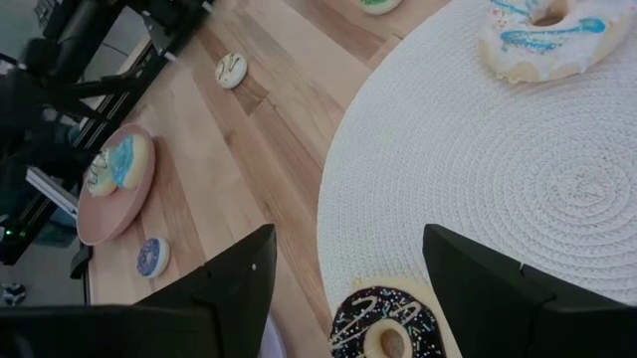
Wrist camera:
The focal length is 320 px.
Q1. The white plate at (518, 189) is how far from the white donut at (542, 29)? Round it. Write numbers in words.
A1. Ten centimetres

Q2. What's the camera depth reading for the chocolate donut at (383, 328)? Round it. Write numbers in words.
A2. Twenty centimetres

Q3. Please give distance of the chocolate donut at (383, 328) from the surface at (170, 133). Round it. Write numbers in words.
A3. Forty-two centimetres

